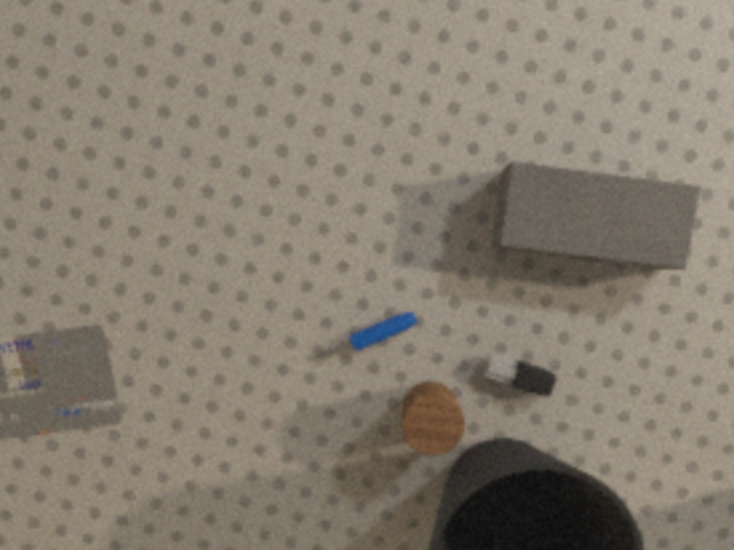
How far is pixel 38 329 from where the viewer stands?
0.41 metres

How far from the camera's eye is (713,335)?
1.313 ft

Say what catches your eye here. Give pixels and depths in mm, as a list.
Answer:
- cylinder [433, 417]: 363 mm
- block [593, 217]: 368 mm
- plug [521, 375]: 390 mm
- card [33, 383]: 415 mm

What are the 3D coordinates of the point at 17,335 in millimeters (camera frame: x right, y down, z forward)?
(-184, 35, 416)

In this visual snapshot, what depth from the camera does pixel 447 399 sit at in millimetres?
362

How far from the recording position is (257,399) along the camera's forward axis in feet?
1.35

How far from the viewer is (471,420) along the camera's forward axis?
1.331 feet

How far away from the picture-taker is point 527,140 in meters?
0.41

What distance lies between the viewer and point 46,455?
1.363 ft

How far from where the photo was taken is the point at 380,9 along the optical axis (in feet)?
1.34
